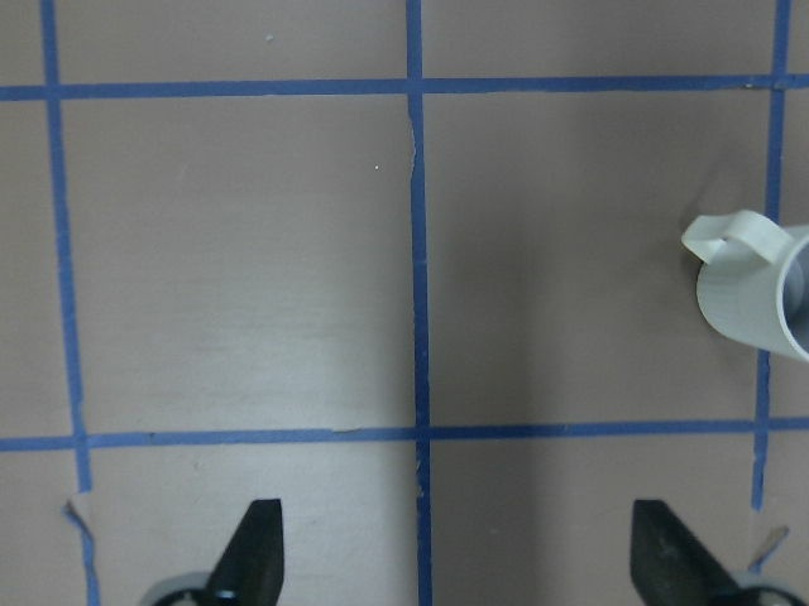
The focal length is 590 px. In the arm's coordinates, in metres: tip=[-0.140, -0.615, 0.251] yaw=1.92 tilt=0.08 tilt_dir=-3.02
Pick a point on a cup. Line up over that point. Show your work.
Cup: pixel (754, 274)
Going straight down, the gripper lands at: (422, 375)
Gap right in the picture ≈ 0.188 m
Gap up in the picture ≈ 0.064 m
Picture right, in the arm's axes = (cos(yaw), sin(yaw)) = (cos(1.92), sin(1.92)) = (-0.342, 0.940)
Picture up, in the arm's axes = (-sin(yaw), cos(yaw)) = (-0.940, -0.342)
Move = gap right * picture right + gap up * picture up = 0.188 * (-0.342, 0.940) + 0.064 * (-0.940, -0.342) = (-0.124, 0.155) m
New position = tip + move = (-0.140, -0.615) + (-0.124, 0.155) = (-0.264, -0.460) m
Distance to move = sqrt((-0.124)^2 + 0.155^2) = 0.198 m
Lined up before moving (within 0.02 m)? 0.198 >= 0.02, so no
